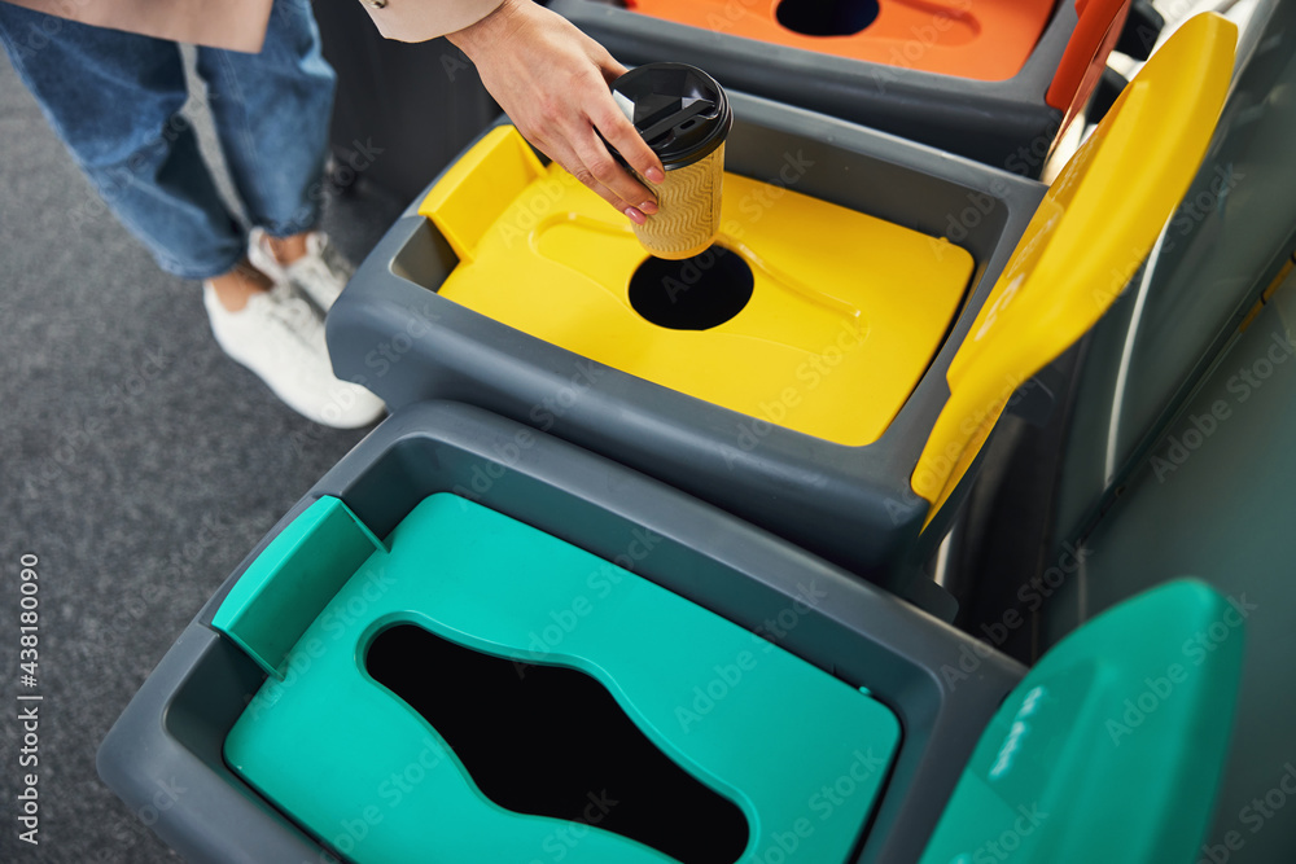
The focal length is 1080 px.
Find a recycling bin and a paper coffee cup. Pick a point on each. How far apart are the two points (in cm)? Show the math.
Recycling bin: pixel (787, 307), depth: about 71.5 cm
Paper coffee cup: pixel (682, 152), depth: about 59.4 cm
Gap in the image plane: about 10.2 cm
Depth gap = 71.5 - 59.4 = 12.1 cm
Distance = sqrt(gap in the image plane^2 + depth gap^2) = sqrt(10.2^2 + 12.1^2) = 15.8 cm
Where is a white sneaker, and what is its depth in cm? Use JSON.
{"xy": [290, 356], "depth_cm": 102.7}
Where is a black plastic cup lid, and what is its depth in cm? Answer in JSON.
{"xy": [675, 110], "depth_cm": 60.8}
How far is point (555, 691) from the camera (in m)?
0.693
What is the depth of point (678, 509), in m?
0.608
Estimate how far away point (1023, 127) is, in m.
0.768
